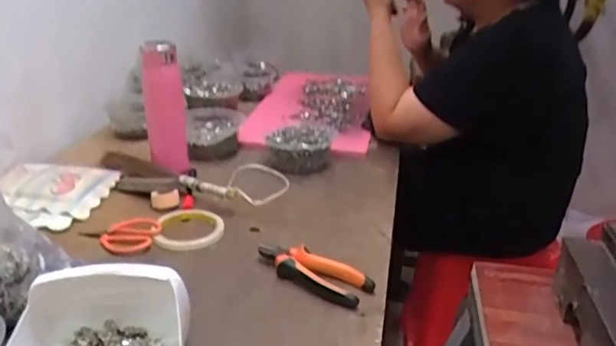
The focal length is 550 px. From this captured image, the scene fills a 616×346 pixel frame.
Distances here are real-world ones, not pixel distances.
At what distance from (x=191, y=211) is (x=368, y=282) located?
290 mm

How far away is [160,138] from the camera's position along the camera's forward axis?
940 millimetres

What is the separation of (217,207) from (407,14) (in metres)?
0.632

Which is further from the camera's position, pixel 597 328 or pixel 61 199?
pixel 61 199

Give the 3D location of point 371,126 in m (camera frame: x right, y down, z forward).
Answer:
(0.130, -0.096, 1.139)

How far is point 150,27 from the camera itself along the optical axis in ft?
4.398

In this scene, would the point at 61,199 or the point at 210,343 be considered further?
the point at 61,199

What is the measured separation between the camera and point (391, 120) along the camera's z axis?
3.796 feet

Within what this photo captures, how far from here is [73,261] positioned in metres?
0.618

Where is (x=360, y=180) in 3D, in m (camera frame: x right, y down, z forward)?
(0.090, 0.012, 0.943)

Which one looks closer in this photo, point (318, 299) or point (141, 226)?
point (318, 299)

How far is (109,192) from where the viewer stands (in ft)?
2.804

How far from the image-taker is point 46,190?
81.7cm

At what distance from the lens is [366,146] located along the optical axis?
1081mm

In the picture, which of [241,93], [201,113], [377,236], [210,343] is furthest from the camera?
[241,93]

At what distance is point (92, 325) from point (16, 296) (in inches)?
3.08

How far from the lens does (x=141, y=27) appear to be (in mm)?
1316

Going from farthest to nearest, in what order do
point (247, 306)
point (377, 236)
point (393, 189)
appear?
point (393, 189)
point (377, 236)
point (247, 306)

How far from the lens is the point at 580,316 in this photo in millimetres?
606

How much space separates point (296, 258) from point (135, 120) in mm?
548

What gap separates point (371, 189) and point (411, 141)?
0.317 meters

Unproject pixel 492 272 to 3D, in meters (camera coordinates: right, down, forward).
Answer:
(0.254, 0.137, 0.760)

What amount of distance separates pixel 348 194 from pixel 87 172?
41.9 centimetres
